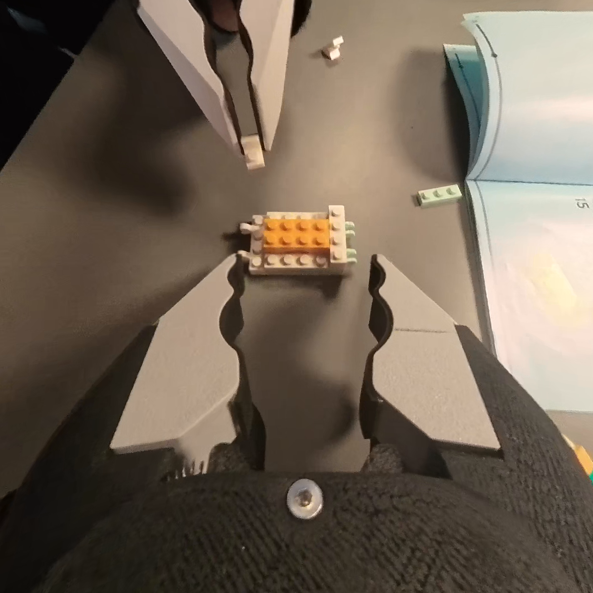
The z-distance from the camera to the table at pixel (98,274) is 16.4 centimeters.
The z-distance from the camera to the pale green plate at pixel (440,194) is 17.0 centimeters.
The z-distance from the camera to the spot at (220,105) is 13.0 centimeters.
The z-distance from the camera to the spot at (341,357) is 14.9 centimeters.
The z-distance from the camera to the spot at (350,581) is 4.3 centimeters.
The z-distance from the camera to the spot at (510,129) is 15.5 centimeters.
